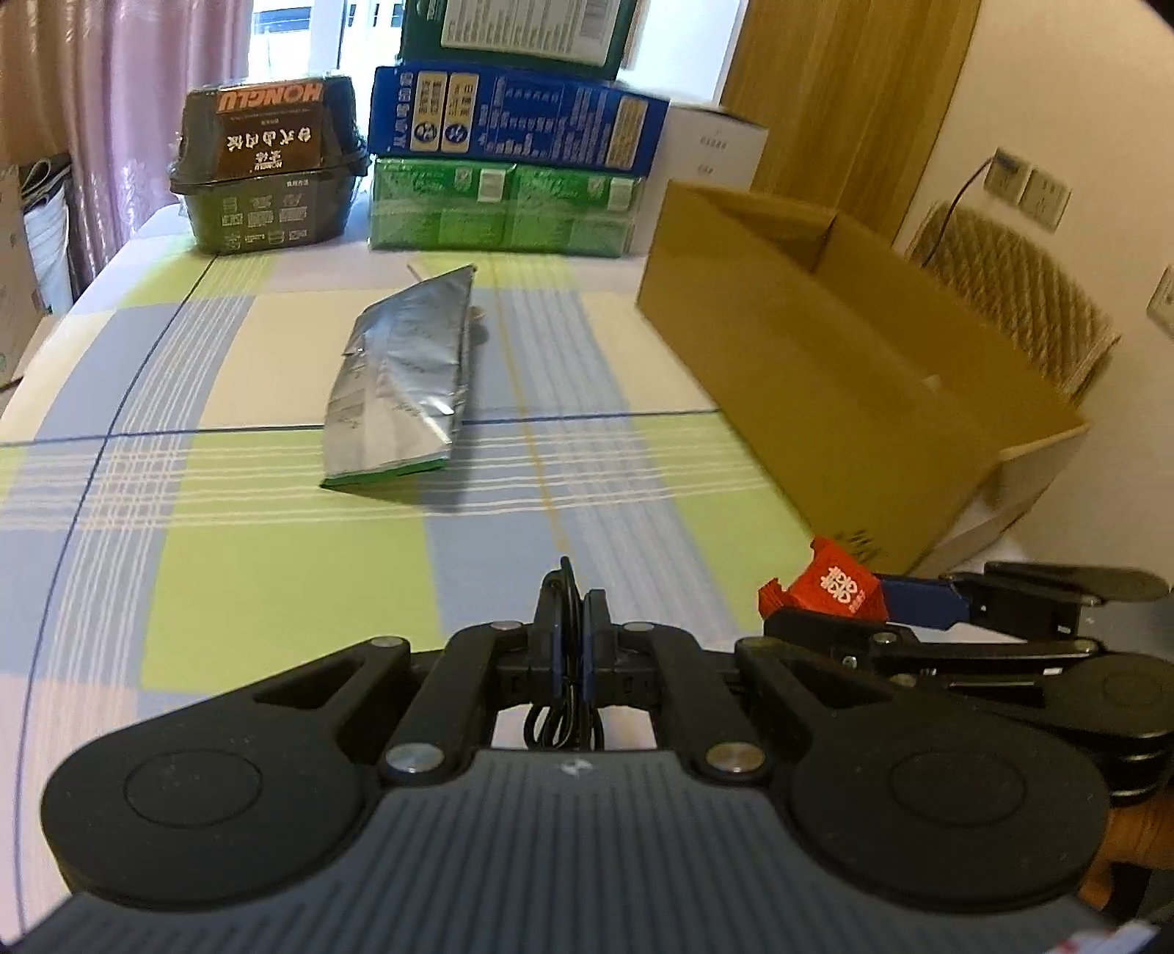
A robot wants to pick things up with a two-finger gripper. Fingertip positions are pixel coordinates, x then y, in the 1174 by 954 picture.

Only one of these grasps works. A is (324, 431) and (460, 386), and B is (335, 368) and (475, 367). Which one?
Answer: B

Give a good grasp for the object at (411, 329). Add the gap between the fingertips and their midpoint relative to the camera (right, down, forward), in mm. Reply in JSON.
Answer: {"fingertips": [[337, 365], [475, 377]], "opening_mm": 90, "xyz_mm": [-109, -62, 329]}

